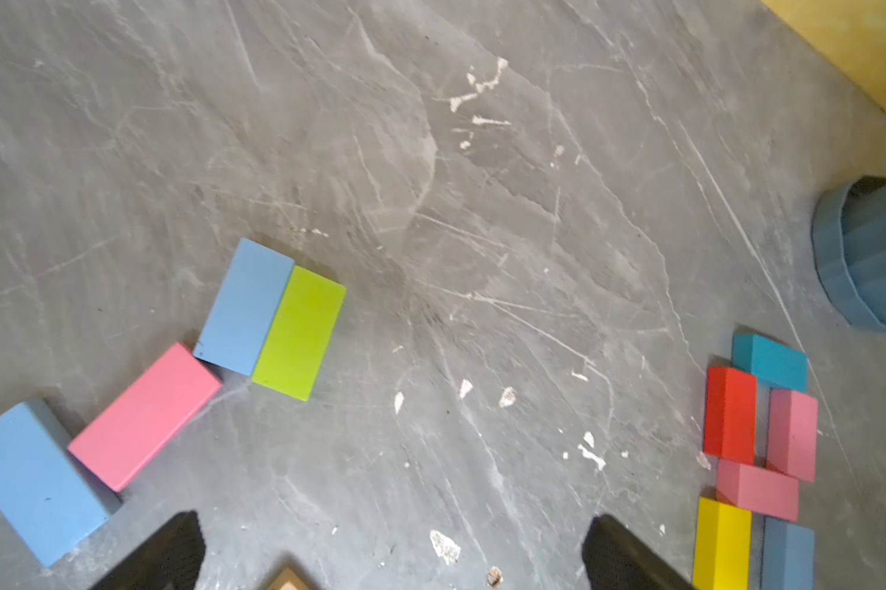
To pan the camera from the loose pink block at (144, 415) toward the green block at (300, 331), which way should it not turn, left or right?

Left.

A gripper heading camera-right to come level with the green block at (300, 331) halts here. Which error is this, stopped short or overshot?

Overshot.

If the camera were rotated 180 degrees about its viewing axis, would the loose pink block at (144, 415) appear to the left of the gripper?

No.

